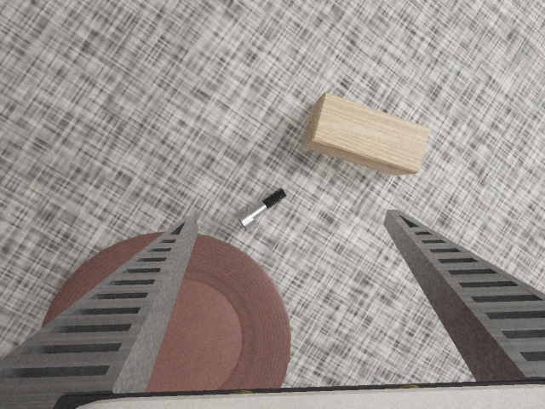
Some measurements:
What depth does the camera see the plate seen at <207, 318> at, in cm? Looks like 20.7 cm.
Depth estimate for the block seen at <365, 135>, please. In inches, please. Roughly 7.5 in from the viewpoint.
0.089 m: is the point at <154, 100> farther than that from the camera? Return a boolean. true
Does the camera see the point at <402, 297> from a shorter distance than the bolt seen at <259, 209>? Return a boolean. false
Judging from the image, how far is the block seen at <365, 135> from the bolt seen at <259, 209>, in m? It's about 0.100 m.
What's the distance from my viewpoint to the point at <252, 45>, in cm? 20.5 cm from the camera.
